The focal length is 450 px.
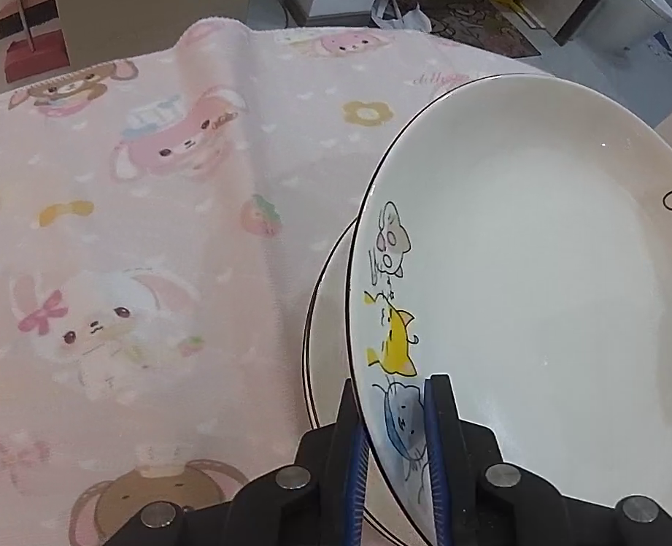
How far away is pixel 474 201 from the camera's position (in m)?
0.149

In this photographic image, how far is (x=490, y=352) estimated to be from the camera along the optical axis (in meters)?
0.141

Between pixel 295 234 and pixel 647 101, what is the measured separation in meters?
2.447

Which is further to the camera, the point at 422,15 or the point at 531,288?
the point at 422,15

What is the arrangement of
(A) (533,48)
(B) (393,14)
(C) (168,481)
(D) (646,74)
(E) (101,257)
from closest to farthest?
(C) (168,481)
(E) (101,257)
(B) (393,14)
(A) (533,48)
(D) (646,74)

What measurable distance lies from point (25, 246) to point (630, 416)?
30.0 centimetres

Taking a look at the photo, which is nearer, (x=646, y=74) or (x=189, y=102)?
(x=189, y=102)

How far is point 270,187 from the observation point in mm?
244

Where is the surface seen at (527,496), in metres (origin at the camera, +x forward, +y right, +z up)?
(0.067, 0.033, -0.040)

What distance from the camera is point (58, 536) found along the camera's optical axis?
0.150 meters

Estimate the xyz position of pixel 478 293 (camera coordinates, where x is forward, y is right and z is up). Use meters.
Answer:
(0.144, 0.047, -0.007)

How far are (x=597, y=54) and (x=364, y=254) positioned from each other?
2470 millimetres

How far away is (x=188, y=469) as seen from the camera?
0.585 ft

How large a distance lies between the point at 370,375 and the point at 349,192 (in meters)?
0.163

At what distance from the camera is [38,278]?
19.6 centimetres

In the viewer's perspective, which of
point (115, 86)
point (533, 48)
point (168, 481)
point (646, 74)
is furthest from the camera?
point (646, 74)

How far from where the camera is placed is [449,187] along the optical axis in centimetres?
14.4

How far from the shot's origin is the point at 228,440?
0.616 feet

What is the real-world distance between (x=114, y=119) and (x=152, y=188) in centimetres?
6.1

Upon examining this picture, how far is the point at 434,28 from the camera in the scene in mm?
1512

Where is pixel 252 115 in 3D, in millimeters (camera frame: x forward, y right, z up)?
(250, -51, 92)

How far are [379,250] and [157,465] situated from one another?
14.0 centimetres

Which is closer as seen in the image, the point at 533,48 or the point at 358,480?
the point at 358,480
